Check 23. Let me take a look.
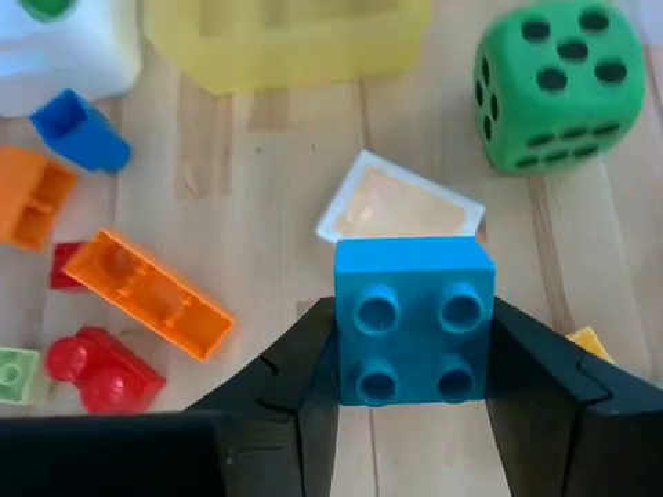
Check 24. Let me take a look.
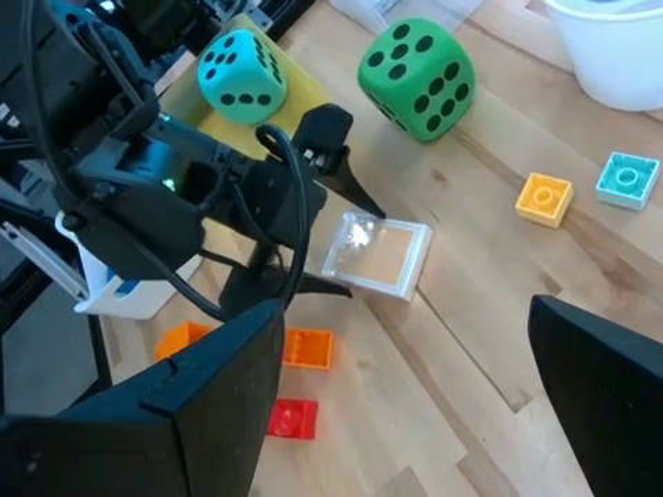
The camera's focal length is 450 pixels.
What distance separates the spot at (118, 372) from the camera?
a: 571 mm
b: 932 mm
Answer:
a: 571 mm
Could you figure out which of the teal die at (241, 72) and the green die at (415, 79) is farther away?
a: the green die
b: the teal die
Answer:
b: the teal die
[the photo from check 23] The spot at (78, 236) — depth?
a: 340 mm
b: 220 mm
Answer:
a: 340 mm
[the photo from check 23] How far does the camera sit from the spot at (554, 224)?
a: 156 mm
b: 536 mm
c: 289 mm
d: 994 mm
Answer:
c: 289 mm
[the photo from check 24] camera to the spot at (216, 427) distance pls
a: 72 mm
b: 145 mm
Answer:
a: 72 mm
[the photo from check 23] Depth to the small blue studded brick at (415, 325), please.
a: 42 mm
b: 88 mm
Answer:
b: 88 mm
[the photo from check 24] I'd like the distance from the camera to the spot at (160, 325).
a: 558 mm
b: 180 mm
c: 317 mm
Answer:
a: 558 mm
